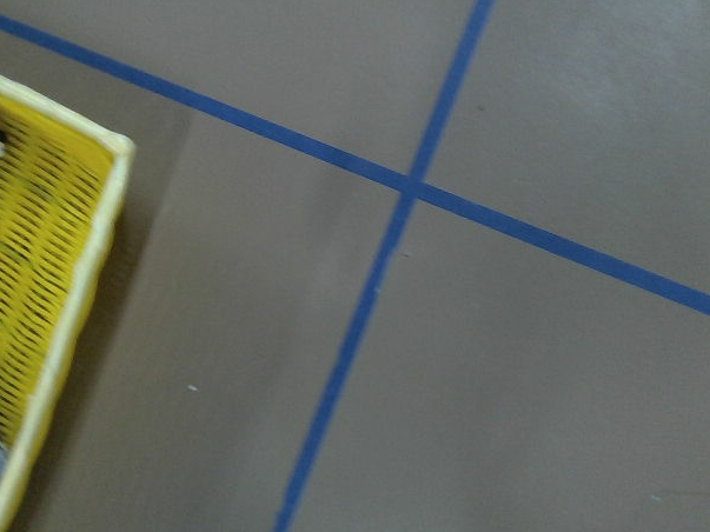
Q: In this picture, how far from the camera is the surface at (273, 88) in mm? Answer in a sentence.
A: The surface at (273, 88) sits about 343 millimetres away.
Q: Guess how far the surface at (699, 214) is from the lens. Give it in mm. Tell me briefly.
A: About 302 millimetres from the camera.
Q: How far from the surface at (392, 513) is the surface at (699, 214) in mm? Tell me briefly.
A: Just about 246 millimetres.
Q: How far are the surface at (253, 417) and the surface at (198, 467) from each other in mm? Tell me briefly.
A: Around 50 millimetres, point to point.
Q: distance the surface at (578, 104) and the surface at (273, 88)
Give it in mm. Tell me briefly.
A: roughly 183 millimetres
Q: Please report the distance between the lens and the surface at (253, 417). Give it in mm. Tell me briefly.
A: Estimated at 344 millimetres.
